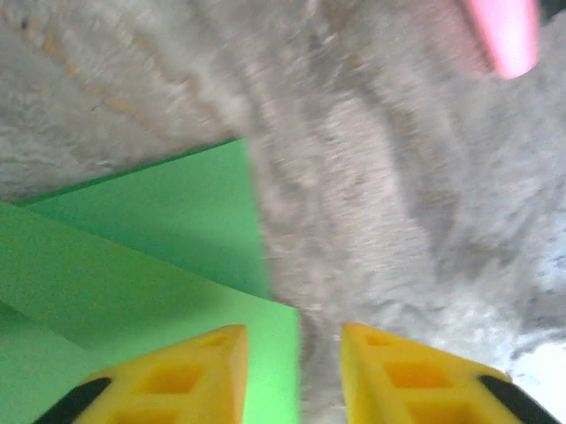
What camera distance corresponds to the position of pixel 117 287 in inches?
3.50

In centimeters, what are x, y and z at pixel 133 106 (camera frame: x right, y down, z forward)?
(-4.1, -2.9, 9.3)

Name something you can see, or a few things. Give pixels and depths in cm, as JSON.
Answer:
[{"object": "green paper", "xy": [150, 265], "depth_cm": 9.5}]

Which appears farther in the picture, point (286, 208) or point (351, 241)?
point (351, 241)

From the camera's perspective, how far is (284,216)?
0.141m

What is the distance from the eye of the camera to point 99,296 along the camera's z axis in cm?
8.6

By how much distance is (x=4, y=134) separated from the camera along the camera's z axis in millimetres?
77

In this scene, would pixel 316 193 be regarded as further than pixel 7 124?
Yes

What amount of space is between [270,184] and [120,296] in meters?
0.064

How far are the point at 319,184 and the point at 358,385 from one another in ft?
0.307

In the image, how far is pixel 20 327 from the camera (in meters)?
0.085

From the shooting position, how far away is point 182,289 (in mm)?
105

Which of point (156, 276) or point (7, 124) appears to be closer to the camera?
point (7, 124)

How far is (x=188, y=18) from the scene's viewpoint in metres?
0.096

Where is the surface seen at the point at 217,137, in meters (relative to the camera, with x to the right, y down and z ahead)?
(-0.022, -0.024, 0.112)

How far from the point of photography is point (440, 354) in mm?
70

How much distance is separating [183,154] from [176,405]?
2.78 inches

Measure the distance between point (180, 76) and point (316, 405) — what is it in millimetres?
184
